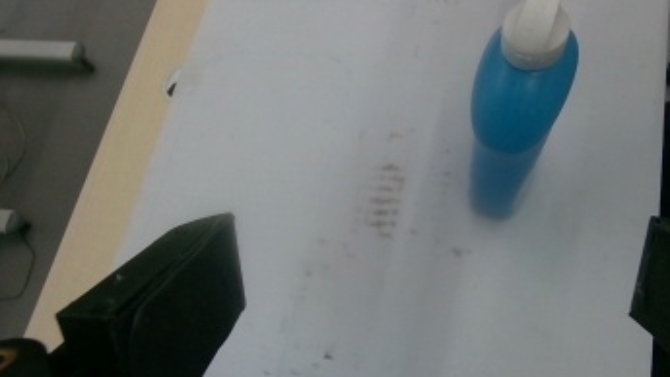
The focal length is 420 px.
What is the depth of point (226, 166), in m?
0.433
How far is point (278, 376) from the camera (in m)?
0.365
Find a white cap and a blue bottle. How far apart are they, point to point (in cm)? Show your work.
White cap: pixel (535, 24), depth ≈ 19.9 cm
Blue bottle: pixel (527, 68), depth ≈ 21.4 cm
Gap across the image ≈ 1.6 cm
Depth gap = 21.4 - 19.9 = 1.5 cm
Straight-line distance = √(gap across the image² + depth gap²) = √(1.6² + 1.5²) = 2.2 cm
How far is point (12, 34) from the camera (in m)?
1.512
